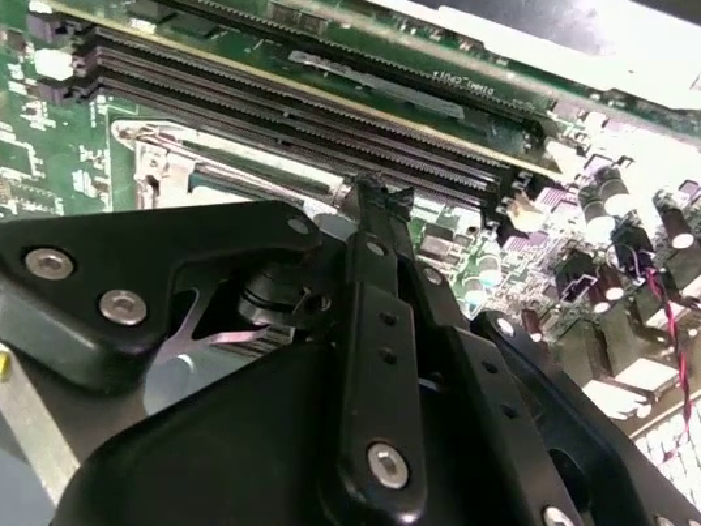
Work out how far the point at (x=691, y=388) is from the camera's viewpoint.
roughly 178 millimeters
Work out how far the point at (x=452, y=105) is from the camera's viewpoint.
roughly 139 millimeters
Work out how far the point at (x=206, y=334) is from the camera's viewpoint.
roughly 99 millimeters
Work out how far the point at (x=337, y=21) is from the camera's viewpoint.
roughly 139 millimeters
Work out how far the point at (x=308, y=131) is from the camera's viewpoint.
roughly 165 millimeters
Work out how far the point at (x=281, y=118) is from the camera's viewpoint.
roughly 158 millimeters
